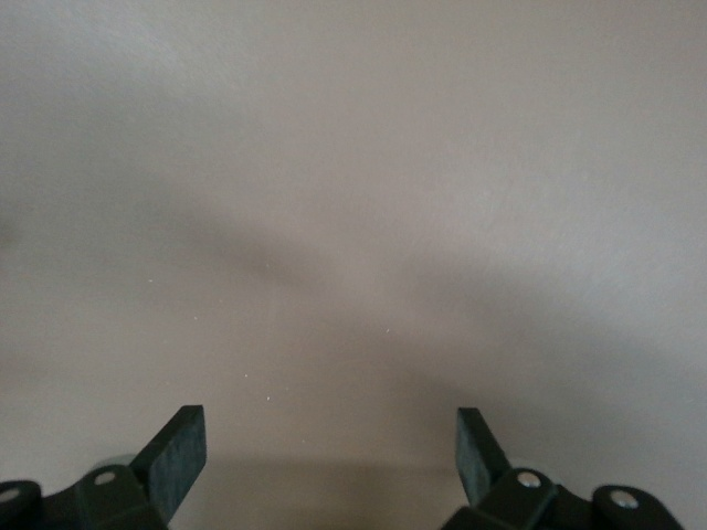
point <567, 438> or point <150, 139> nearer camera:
point <150, 139>
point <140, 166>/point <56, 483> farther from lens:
point <56, 483>
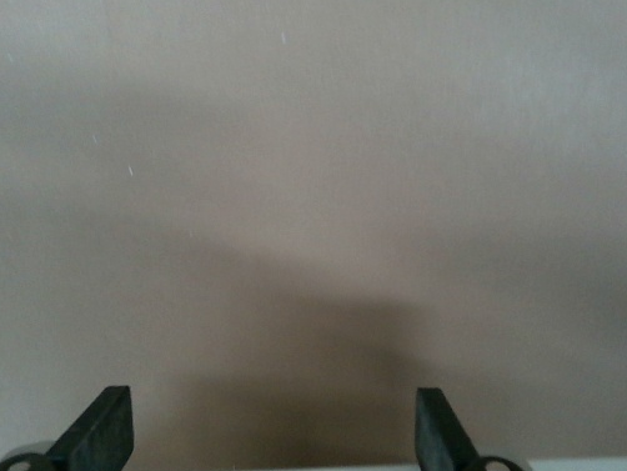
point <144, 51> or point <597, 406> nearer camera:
point <144, 51>
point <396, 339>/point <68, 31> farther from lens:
point <396, 339>
